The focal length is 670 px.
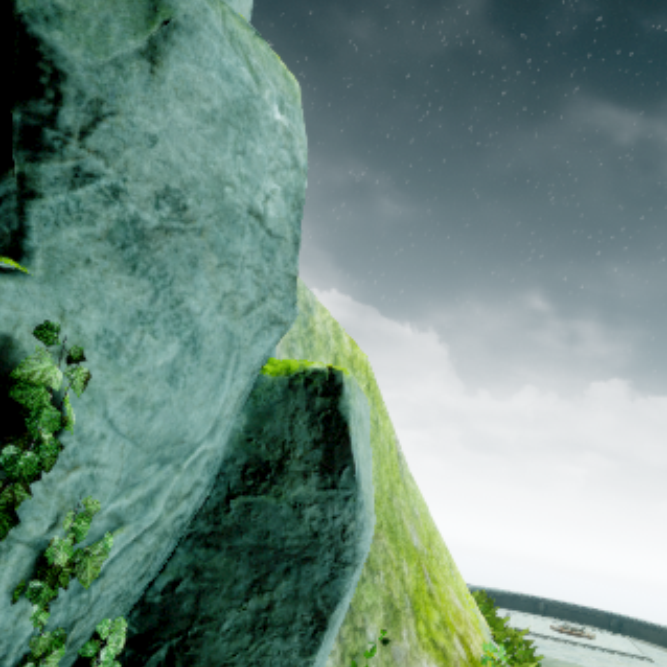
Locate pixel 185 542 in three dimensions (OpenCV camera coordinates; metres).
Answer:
(-0.85, 1.24, 3.96)

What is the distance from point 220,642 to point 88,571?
41.6 inches

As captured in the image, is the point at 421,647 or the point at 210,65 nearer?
the point at 210,65

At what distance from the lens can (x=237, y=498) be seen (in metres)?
4.13

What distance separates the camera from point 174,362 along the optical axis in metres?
3.68

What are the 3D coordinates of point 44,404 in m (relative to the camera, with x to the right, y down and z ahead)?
(-1.16, 0.33, 3.01)

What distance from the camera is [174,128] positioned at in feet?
12.3

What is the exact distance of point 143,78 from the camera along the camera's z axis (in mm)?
3654

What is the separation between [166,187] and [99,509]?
1.61m

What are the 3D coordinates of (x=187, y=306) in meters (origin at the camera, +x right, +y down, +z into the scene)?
(-0.72, -0.10, 3.76)

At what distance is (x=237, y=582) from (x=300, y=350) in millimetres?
3319

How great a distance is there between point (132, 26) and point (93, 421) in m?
1.86

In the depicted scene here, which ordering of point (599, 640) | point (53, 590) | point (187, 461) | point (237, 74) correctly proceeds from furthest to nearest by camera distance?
point (599, 640), point (237, 74), point (187, 461), point (53, 590)

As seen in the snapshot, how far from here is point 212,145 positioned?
3920 millimetres

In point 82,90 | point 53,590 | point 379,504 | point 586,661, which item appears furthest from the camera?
point 586,661

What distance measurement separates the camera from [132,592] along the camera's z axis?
3674 mm

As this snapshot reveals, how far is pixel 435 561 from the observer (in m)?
7.20

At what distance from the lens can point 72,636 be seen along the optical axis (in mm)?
3283

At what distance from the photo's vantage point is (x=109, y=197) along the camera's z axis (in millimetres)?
3496

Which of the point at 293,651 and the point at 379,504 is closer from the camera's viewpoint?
the point at 293,651

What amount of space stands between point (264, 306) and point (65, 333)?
1.33 meters

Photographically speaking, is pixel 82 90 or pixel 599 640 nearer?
pixel 82 90

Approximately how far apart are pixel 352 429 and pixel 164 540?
4.54 ft
